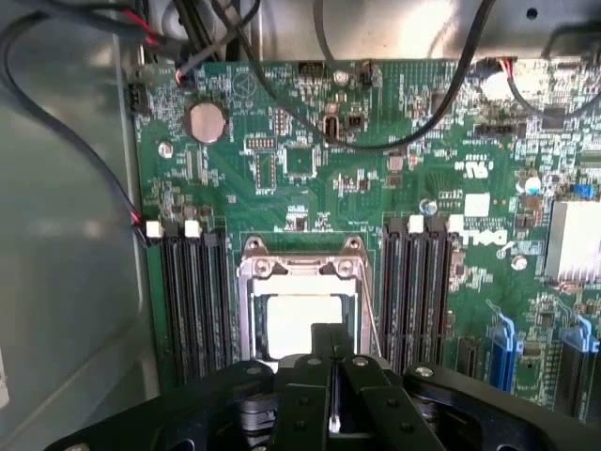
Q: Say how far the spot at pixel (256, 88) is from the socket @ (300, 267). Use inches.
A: Around 3.8 inches
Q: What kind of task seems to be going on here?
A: Computer hardware assembly or servicing
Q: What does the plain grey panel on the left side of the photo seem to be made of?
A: Sheet metal
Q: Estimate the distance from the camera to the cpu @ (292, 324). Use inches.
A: Around 8.3 inches
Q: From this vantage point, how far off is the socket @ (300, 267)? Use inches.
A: Around 8.0 inches
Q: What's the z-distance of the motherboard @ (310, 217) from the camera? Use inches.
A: Around 8.1 inches
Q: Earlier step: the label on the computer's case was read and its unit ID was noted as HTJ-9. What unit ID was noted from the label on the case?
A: The unit ID noted from the label was HTJ-9.
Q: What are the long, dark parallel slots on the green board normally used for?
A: Holding memory modules
